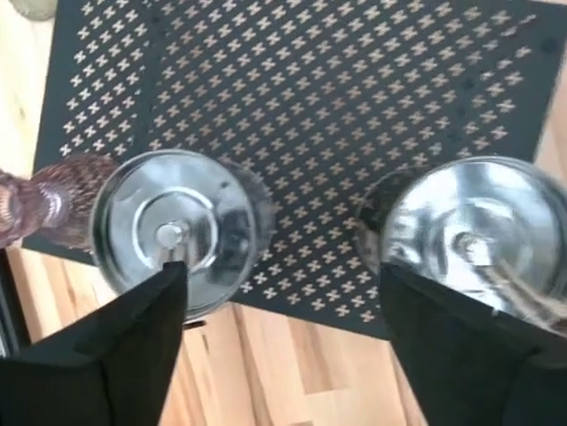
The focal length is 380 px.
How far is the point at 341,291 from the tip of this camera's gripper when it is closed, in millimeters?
150

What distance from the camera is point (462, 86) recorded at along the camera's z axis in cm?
23.8

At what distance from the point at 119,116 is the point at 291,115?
11.5 centimetres

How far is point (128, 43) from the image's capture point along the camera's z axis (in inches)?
9.68

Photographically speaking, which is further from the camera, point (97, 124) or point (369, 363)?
point (369, 363)

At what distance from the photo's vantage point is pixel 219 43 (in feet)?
0.799

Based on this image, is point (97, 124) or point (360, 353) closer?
point (97, 124)

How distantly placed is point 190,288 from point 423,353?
0.110 m

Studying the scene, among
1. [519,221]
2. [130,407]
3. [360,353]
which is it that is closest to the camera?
[130,407]

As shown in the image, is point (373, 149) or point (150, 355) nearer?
point (150, 355)

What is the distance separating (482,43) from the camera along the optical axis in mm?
234

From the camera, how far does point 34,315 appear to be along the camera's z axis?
0.410 m

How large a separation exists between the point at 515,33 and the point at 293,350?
1.050 feet

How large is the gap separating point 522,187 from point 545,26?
13.4 centimetres

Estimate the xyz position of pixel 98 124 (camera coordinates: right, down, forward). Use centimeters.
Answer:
(-12.6, -6.0, 25.1)

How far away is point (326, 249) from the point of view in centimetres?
25.0

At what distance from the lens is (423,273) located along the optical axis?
6.39 inches

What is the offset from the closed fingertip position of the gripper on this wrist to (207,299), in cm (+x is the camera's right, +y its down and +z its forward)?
(-3.5, 1.8, 5.7)

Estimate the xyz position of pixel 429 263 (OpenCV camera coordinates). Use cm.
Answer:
(5.9, 2.1, 16.2)

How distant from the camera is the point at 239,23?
0.793ft

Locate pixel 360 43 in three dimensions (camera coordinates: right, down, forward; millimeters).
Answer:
(47, -104, 239)

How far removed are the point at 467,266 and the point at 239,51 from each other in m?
0.181

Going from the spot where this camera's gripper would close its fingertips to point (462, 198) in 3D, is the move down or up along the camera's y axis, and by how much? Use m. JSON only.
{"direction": "up", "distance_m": 0.026}

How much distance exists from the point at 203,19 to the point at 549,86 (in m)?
0.212

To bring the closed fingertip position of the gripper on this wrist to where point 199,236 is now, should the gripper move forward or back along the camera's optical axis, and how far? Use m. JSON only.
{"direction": "forward", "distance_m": 0.057}

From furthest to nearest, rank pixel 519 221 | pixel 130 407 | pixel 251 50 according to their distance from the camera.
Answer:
1. pixel 251 50
2. pixel 519 221
3. pixel 130 407

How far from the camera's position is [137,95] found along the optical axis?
0.248 metres
